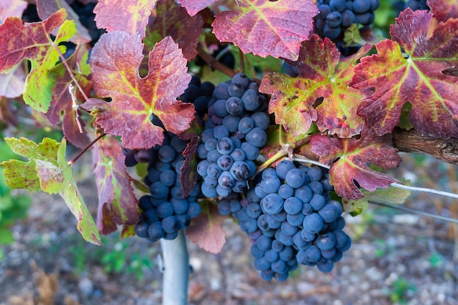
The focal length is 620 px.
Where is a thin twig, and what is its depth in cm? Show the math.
Position in the image: (69, 71)
Opposite edges: (51, 40), (87, 100)
Apparent span = sqrt((87 - 51)^2 + (100 - 40)^2) = 70 px
Actual span ≈ 6.6 cm
Distance from the camera = focal length * actual span / apparent span = 620 * 6.6 / 70 = 58.5 cm
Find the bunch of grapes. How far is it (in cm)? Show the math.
Position in the image: (291, 220)
Opposite edges: (256, 185), (332, 267)
Apparent span = sqrt((332 - 256)^2 + (267 - 185)^2) = 112 px
Actual span ≈ 10.8 cm
Distance from the camera = focal length * actual span / apparent span = 620 * 10.8 / 112 = 59.8 cm
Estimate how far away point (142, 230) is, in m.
0.64
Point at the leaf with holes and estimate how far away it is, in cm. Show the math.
Position in the image: (138, 90)
Opposite edges: (112, 31), (162, 141)
Apparent span = sqrt((162 - 112)^2 + (141 - 31)^2) = 121 px
Actual span ≈ 11.2 cm
Distance from the camera = focal length * actual span / apparent span = 620 * 11.2 / 121 = 57.4 cm
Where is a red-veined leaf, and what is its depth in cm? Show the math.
Position in the image: (413, 76)
Opposite edges: (389, 132), (427, 13)
Apparent span = sqrt((427 - 389)^2 + (132 - 13)^2) = 125 px
Actual span ≈ 10.8 cm
Distance from the camera = focal length * actual span / apparent span = 620 * 10.8 / 125 = 53.6 cm
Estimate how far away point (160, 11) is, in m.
0.62
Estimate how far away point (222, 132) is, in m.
0.61
